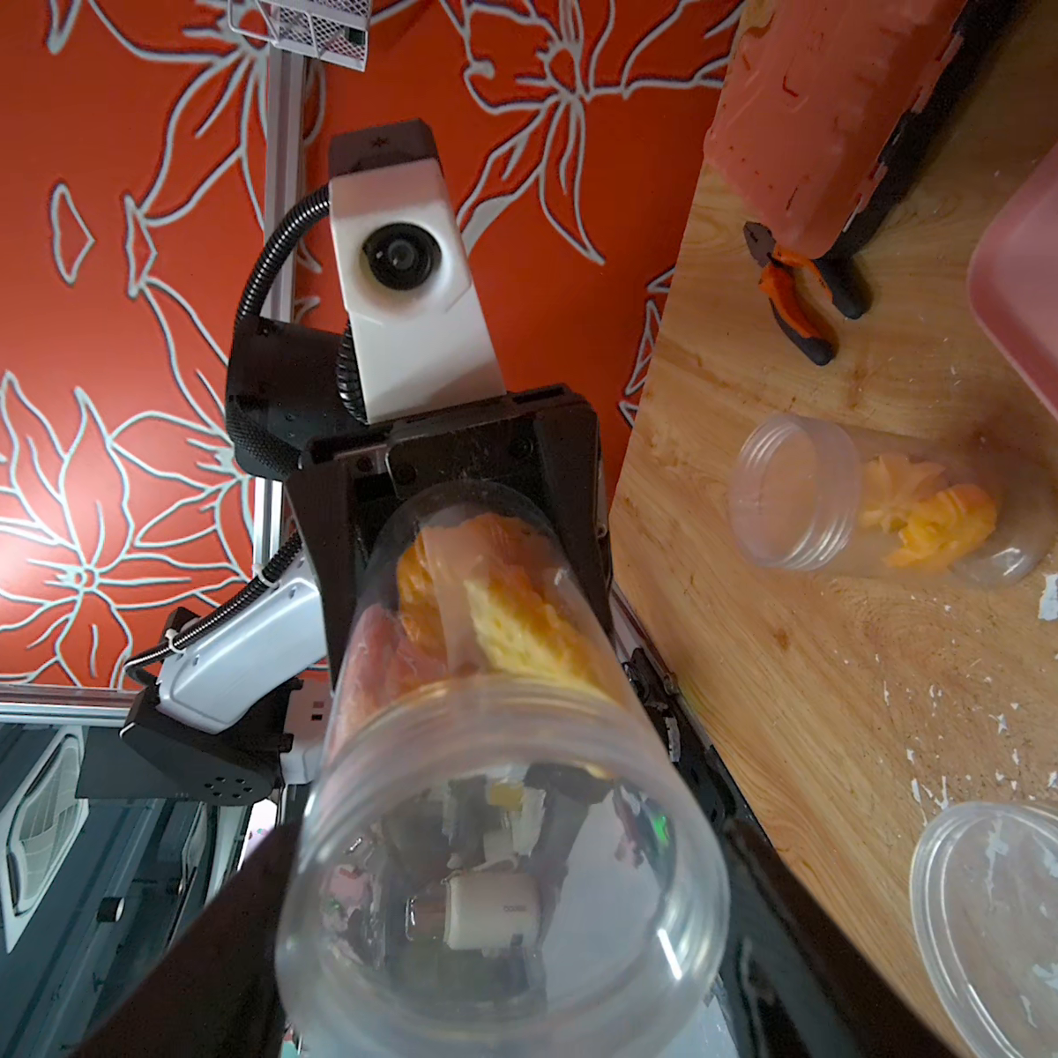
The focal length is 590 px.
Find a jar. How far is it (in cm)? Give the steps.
Location: (851, 501)
Endpoints: (884, 576), (901, 437)
Apparent size = √((901 − 884)² + (576 − 437)²) = 140 px
Physical size ≈ 6.0 cm
Distance = focal length × physical size / apparent size = 590 × 6.0 / 140 = 25.3 cm
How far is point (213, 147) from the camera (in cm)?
58.1
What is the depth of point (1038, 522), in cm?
26.7
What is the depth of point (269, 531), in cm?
73.5
